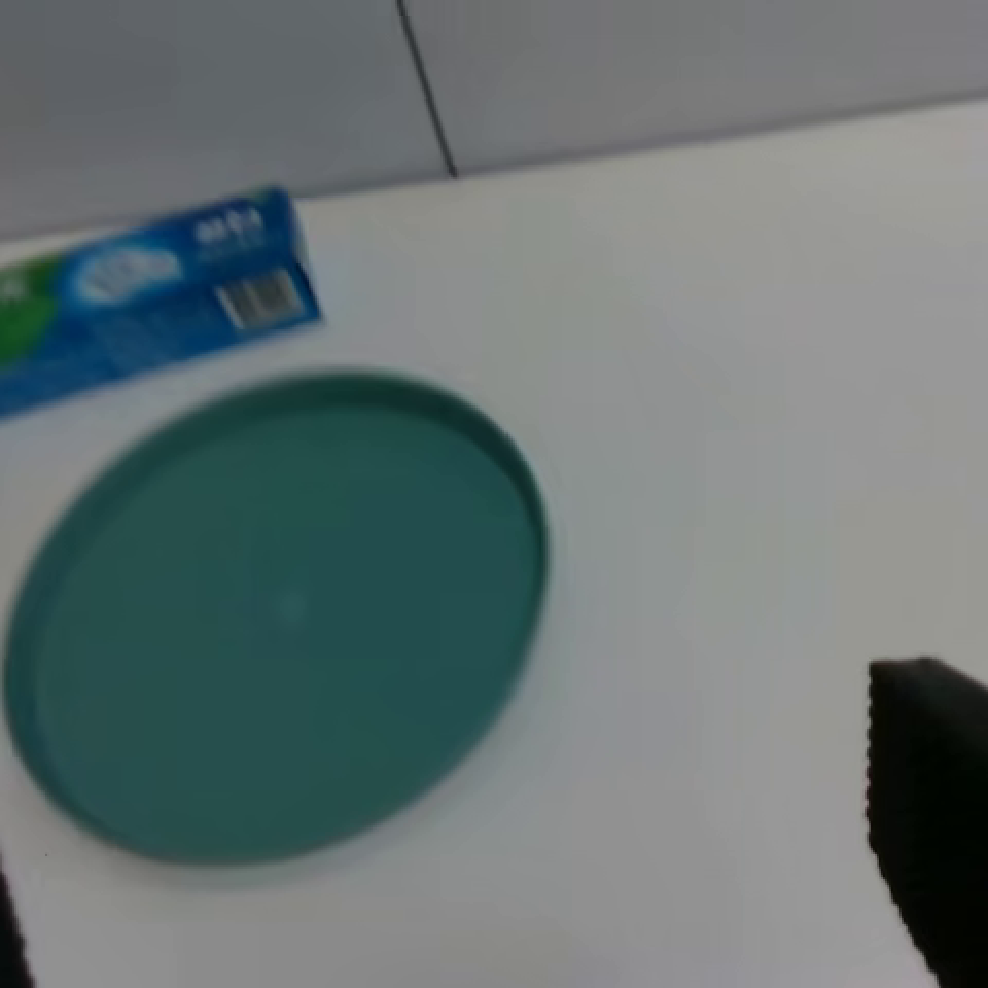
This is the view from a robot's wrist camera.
**Question:** How far back from the lens is the plate? No need to be exact.
**Answer:** 46 cm from the camera.

**Question:** Let's figure out how wide the plate is. No need to be exact.
**Answer:** Maybe 20 cm.

